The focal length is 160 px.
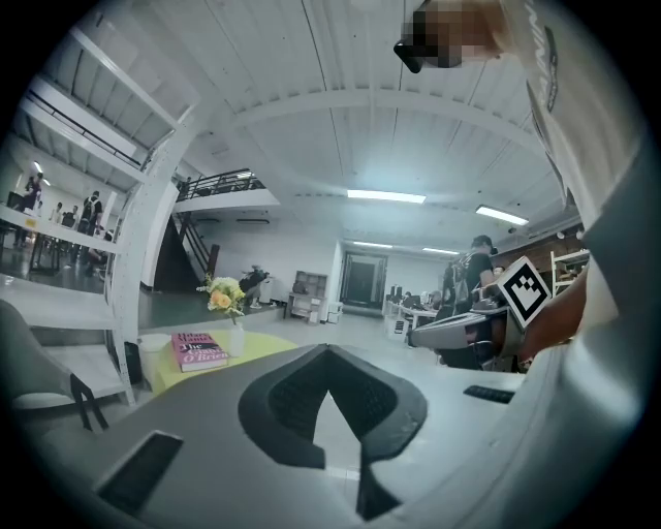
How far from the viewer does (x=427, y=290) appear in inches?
232.71

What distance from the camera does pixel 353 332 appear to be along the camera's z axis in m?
3.62

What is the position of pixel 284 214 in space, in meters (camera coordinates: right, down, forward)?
(-1.396, -1.473, 4.441)

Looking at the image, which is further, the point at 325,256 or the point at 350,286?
the point at 350,286

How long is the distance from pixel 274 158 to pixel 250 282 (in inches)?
99.30

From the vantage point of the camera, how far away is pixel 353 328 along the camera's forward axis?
3987mm

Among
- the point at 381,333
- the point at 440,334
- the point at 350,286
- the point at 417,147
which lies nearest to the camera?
the point at 440,334

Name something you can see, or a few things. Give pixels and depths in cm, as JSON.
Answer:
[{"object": "flowers", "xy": [222, 297], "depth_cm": 45.6}]

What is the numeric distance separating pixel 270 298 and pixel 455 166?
4.90 m

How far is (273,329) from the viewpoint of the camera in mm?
2963

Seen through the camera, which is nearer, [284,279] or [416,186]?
[416,186]

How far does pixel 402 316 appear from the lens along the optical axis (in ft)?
13.42

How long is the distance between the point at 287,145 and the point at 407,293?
5.59m

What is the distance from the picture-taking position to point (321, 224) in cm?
455.1

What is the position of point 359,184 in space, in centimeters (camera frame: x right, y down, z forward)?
(53.3, -147.0, 268.3)

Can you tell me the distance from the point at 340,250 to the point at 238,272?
3.43 m

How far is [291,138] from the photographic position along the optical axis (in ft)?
5.96

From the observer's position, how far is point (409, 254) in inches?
249.24
